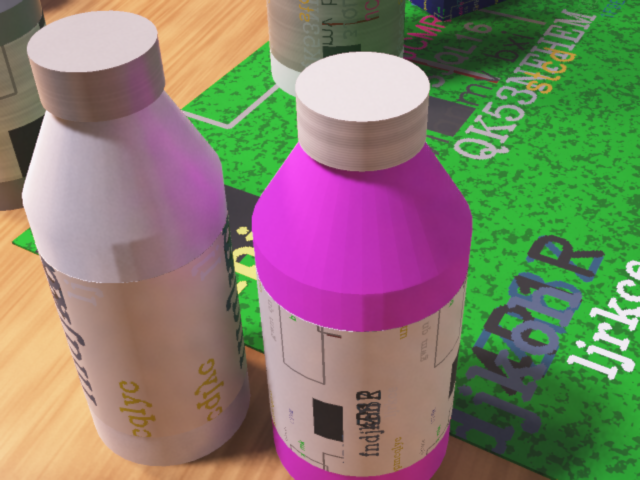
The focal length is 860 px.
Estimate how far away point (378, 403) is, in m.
0.222
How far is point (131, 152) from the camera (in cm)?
20.3
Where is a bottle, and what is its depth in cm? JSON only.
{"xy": [135, 242], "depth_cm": 20.8}
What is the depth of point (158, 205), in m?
0.208
